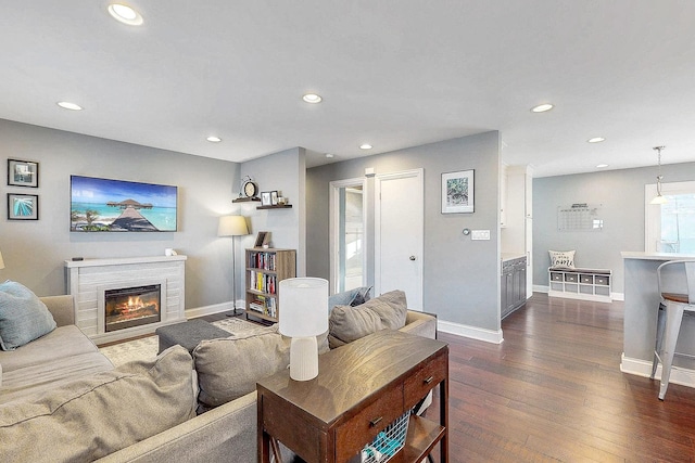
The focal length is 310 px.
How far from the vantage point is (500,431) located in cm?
204

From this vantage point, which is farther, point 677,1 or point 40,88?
point 40,88

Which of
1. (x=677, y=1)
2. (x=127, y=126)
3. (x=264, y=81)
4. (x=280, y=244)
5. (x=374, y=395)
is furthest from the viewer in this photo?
(x=280, y=244)

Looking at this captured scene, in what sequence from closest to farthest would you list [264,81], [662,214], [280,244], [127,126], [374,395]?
[374,395], [264,81], [127,126], [280,244], [662,214]

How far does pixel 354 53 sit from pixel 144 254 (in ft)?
12.7

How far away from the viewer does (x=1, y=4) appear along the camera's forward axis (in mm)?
1587

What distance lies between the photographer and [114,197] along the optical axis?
3.96m

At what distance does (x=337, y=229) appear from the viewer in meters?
5.34

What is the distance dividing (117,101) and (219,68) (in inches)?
49.3

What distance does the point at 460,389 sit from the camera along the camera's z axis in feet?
8.39

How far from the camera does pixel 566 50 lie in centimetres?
196

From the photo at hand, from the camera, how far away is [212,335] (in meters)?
2.37

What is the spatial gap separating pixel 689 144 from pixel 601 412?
13.4ft

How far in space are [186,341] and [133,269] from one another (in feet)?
7.53

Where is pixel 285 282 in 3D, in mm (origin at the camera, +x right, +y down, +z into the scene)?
(-255, 208, 1278)

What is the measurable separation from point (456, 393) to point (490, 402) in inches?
9.8

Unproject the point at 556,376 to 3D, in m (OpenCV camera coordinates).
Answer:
(1.86, 1.29, 2.78)

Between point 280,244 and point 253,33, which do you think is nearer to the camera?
point 253,33

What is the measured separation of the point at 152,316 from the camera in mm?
4066

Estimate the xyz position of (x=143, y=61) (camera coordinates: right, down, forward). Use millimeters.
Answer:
(-1372, -1149, 2109)

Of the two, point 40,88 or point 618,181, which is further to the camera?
point 618,181

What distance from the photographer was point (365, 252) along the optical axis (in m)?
4.80

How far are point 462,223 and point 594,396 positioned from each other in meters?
2.05
